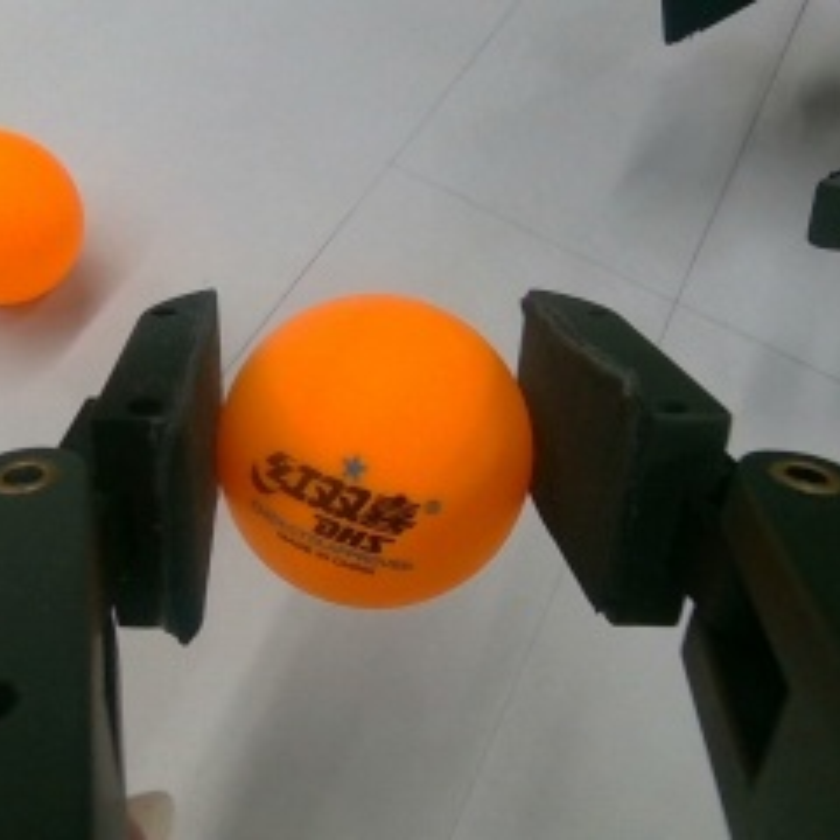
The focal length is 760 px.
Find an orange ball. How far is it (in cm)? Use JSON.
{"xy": [376, 435], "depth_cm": 9.7}
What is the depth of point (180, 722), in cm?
14.7
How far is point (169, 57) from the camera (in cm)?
24.6
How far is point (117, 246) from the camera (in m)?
0.204
